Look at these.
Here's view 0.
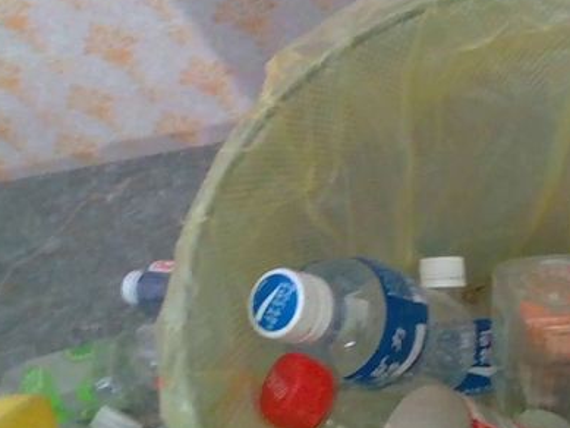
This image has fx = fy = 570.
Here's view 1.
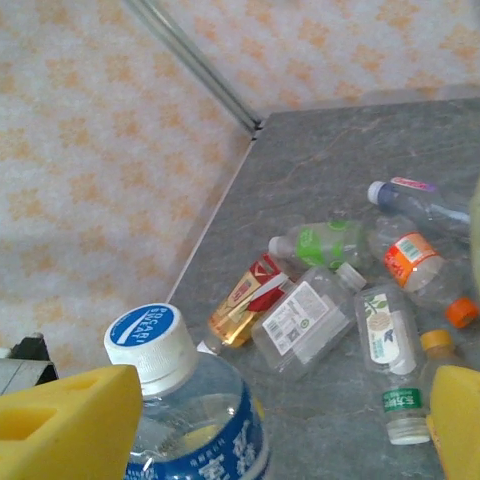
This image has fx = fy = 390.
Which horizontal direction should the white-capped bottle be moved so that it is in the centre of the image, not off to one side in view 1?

left

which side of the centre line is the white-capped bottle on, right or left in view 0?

right

